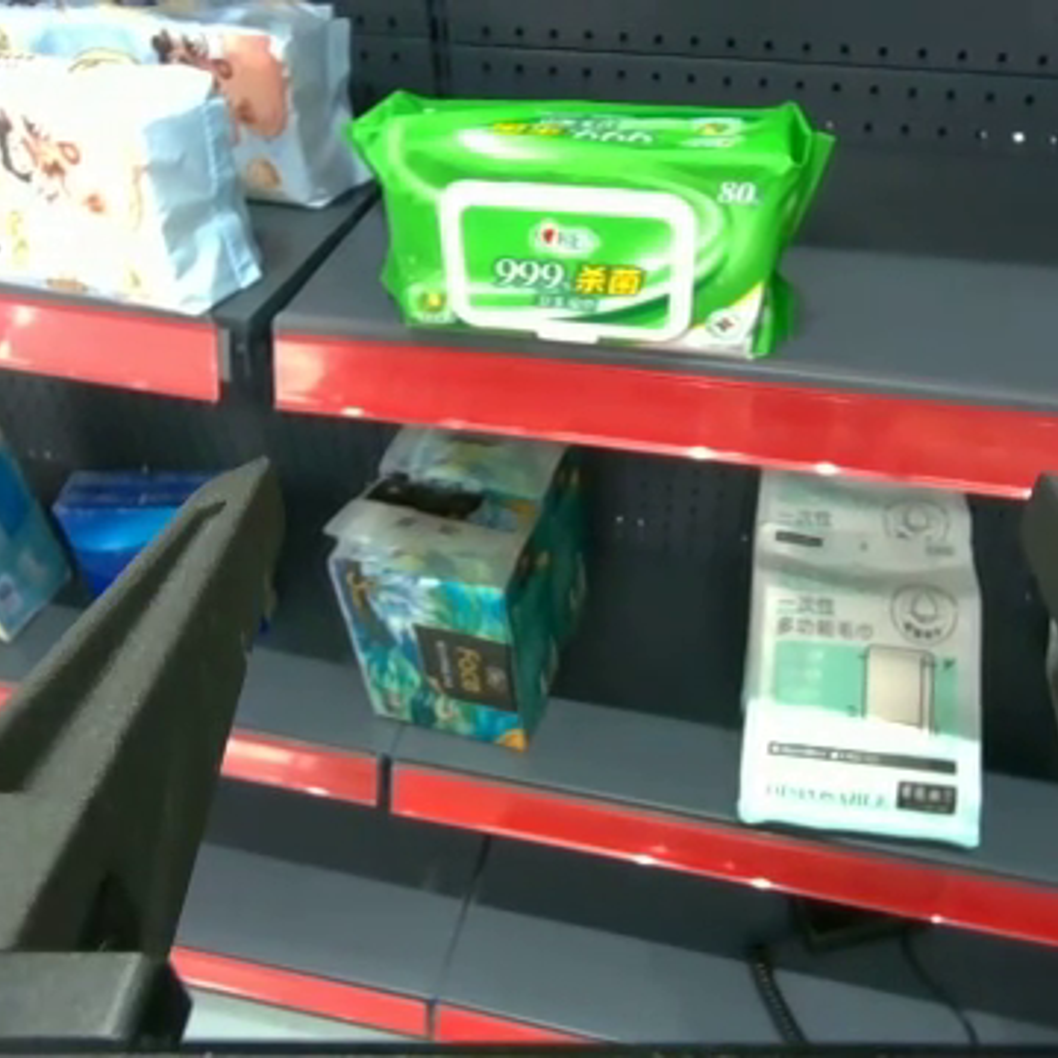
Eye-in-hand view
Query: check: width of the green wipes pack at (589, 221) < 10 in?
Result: Yes.
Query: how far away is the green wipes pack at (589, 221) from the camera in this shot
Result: That's 16.4 in.
